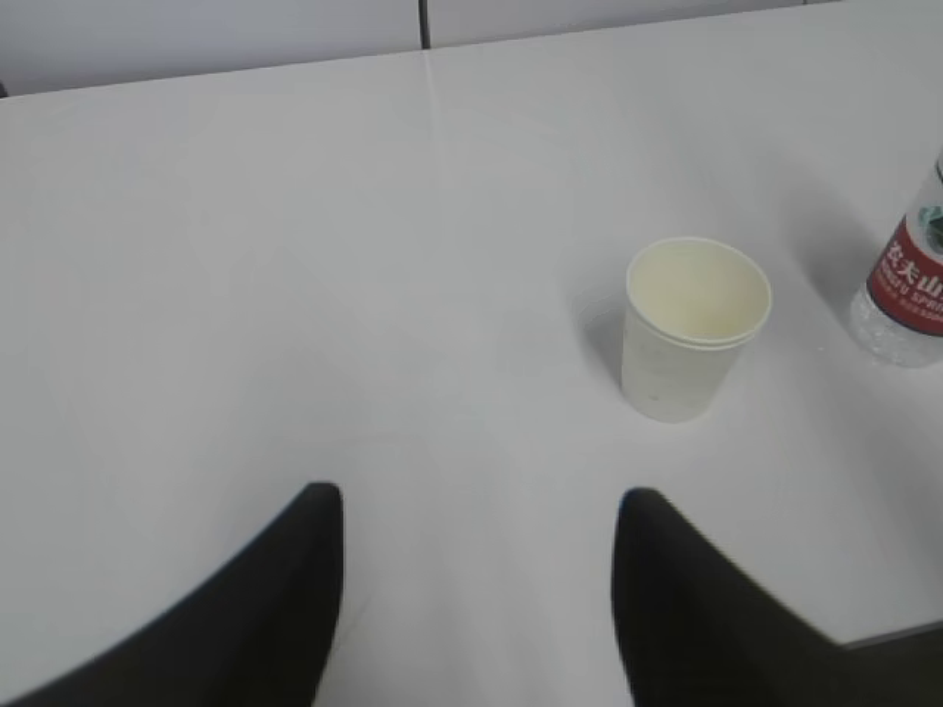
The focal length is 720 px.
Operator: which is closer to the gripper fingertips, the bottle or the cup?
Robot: cup
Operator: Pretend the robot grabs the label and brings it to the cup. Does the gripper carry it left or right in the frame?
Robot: left
